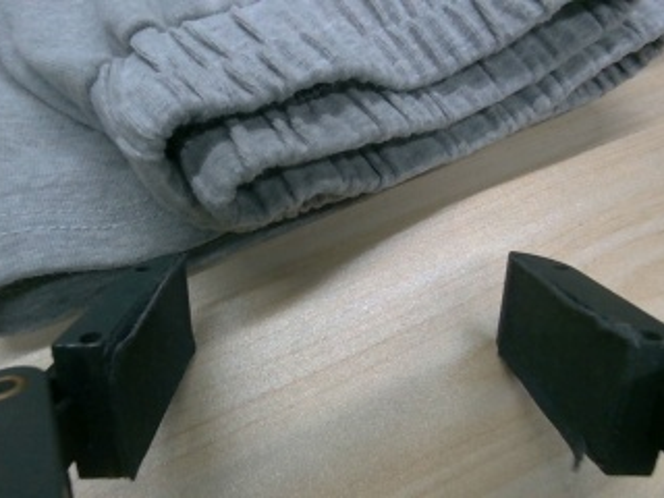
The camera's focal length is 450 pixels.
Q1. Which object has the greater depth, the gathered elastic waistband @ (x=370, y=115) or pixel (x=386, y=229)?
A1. Farther: pixel (x=386, y=229)

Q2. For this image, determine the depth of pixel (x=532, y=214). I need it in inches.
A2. It's 5.0 inches away.

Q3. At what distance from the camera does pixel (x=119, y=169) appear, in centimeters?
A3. The depth is 11.6 centimeters.

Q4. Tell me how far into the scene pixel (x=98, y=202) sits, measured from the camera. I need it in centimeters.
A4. Roughly 10.8 centimeters.

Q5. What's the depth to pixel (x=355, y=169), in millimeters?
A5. Pixel (x=355, y=169) sits about 103 millimeters away.

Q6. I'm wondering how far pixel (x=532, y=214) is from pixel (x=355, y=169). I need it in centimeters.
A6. Roughly 5.7 centimeters.

